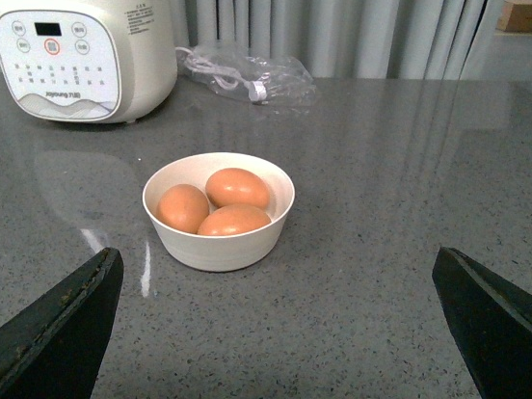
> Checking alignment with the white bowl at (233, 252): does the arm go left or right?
Left
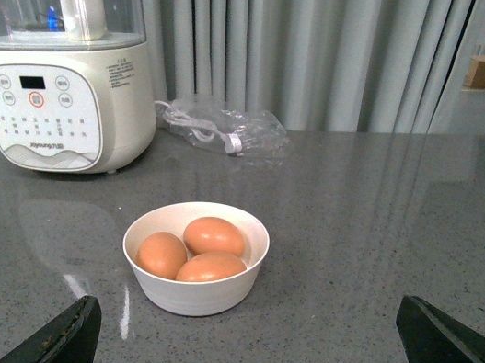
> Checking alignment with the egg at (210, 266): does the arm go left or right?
Left
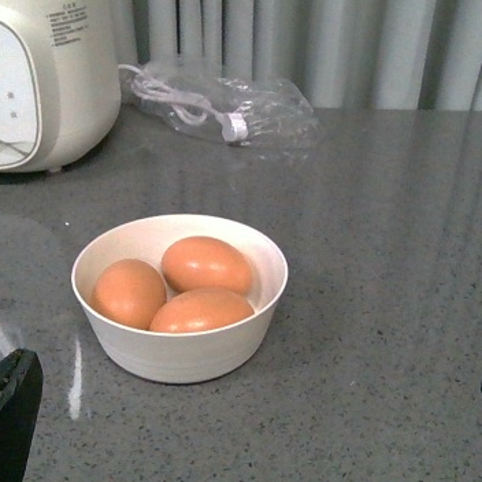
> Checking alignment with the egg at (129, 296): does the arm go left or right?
Left
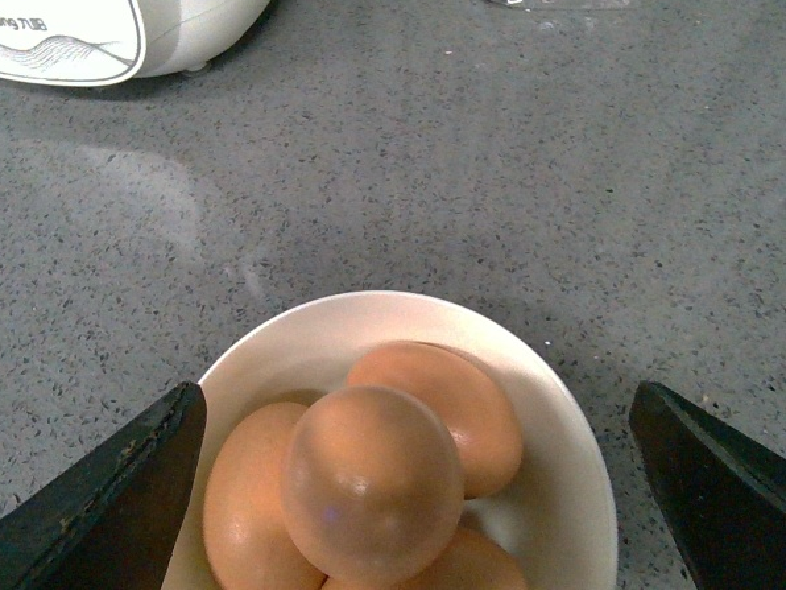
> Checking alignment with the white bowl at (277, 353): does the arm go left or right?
Left
